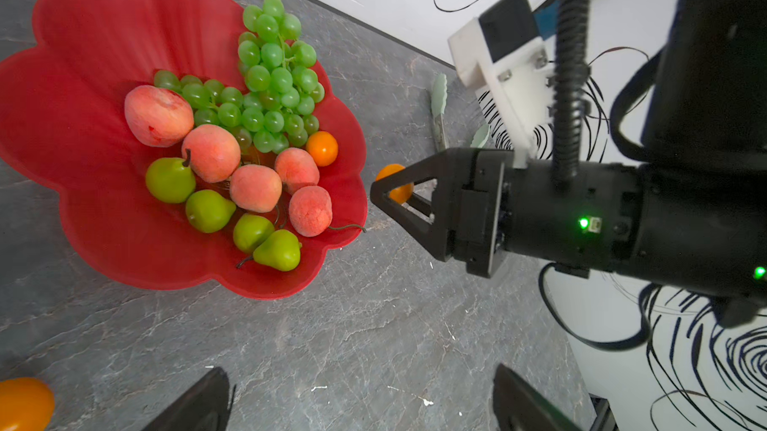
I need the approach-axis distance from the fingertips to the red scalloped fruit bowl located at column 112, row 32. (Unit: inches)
Around 6.9in to go.
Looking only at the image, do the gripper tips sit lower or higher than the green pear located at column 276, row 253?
In the image, the gripper tips appear lower than the green pear located at column 276, row 253.
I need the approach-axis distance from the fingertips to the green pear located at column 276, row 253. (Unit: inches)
Around 4.6in to go.
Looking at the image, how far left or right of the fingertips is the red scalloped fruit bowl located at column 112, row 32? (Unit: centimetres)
17.9cm left, roughly.
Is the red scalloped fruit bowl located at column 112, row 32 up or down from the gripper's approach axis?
Shift up.
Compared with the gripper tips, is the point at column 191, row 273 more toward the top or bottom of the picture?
The point at column 191, row 273 is closer to the top edge than the gripper tips.
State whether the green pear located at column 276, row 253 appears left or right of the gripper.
The green pear located at column 276, row 253? left.
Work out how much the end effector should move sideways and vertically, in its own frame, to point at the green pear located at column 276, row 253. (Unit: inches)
Go 2.5in left and 1.2in down.
